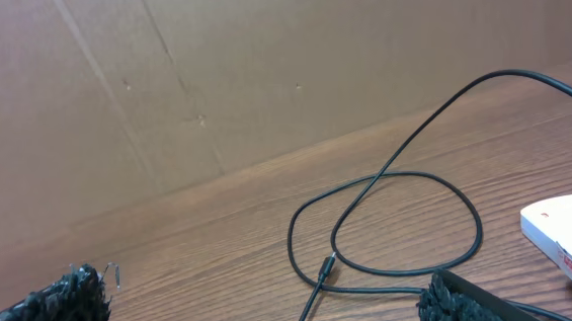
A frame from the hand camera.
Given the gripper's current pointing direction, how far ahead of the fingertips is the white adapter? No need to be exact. Roughly 15 centimetres
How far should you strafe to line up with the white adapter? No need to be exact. Right: 24 centimetres
